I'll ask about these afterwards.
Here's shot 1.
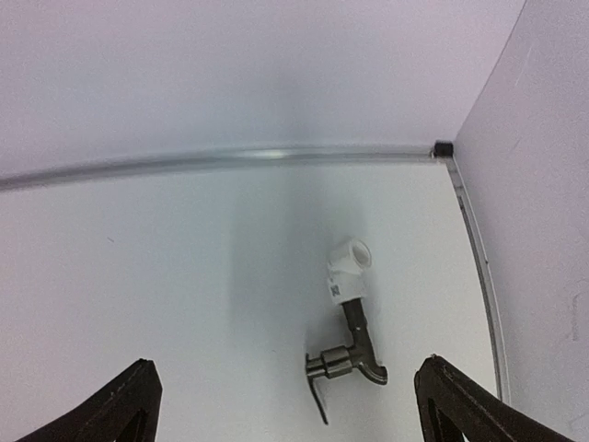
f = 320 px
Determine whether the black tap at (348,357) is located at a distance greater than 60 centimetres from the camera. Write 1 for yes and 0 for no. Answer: 0
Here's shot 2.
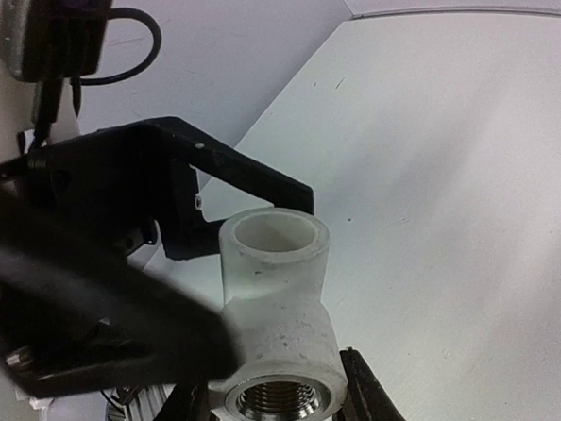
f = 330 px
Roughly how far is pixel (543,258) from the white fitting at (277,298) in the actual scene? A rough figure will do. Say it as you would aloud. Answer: Twenty-two centimetres
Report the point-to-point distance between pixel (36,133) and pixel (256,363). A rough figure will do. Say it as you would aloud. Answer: Eleven centimetres
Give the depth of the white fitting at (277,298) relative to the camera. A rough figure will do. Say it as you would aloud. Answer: Nine centimetres
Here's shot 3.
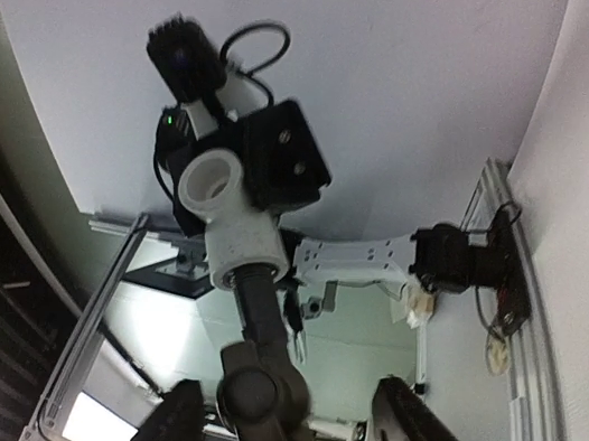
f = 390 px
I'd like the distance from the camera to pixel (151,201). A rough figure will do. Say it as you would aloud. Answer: Eighty-five centimetres
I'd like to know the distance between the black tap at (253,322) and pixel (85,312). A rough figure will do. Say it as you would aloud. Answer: Seventy-three centimetres
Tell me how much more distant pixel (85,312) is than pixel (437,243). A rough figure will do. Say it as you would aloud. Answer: Twenty-two centimetres
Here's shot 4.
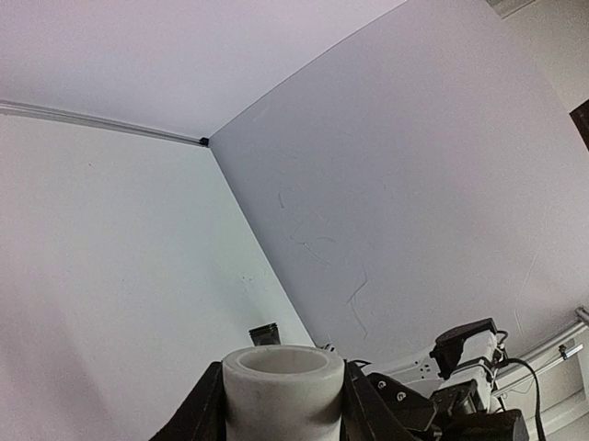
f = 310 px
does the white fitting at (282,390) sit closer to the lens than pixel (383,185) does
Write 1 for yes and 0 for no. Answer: 1
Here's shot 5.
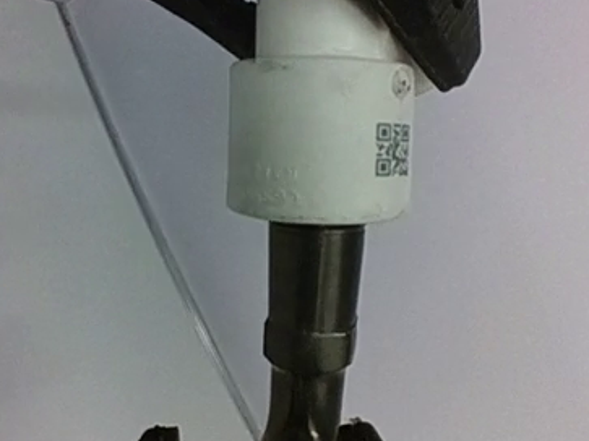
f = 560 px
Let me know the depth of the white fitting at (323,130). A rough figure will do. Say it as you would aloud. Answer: Nine centimetres
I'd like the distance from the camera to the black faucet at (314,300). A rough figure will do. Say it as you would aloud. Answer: Ten centimetres
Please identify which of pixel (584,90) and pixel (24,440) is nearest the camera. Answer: Pixel (24,440)
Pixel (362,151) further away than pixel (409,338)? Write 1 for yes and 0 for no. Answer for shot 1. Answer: 1
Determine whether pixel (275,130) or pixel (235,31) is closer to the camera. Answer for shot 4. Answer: Pixel (235,31)
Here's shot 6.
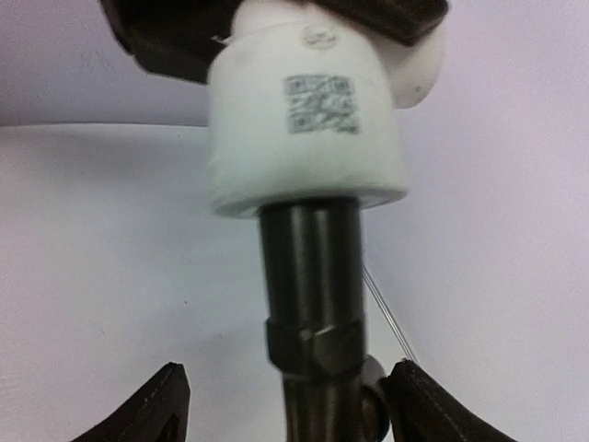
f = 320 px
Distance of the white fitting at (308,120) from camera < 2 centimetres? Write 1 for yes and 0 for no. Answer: 0
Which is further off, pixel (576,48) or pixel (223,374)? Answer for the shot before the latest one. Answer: Pixel (223,374)
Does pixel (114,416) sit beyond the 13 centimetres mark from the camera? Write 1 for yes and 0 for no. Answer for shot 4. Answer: 1
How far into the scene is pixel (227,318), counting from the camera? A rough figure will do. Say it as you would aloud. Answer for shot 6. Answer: Forty-two centimetres
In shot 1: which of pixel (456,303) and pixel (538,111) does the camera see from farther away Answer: Pixel (456,303)
